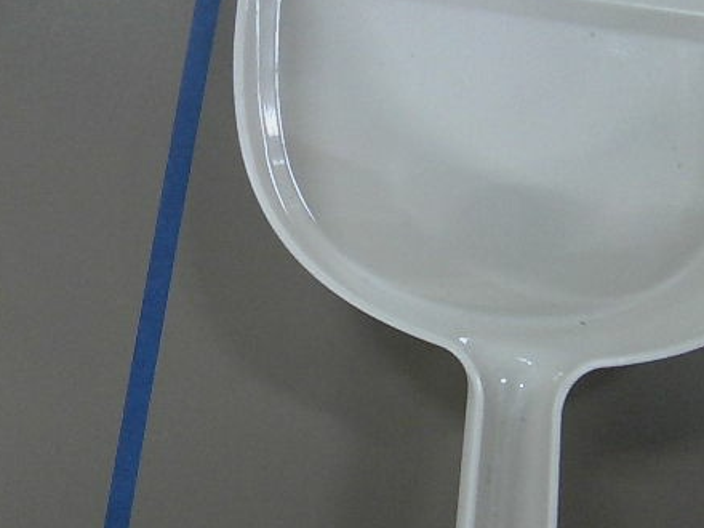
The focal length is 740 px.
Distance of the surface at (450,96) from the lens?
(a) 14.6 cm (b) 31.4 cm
b

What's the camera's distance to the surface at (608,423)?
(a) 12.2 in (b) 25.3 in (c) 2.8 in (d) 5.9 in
a

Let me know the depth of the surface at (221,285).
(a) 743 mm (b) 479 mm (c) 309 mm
c

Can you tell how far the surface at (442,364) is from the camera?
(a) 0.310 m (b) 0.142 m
a

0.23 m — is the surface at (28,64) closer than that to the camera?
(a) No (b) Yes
a

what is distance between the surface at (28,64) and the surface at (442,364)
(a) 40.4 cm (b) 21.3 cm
b

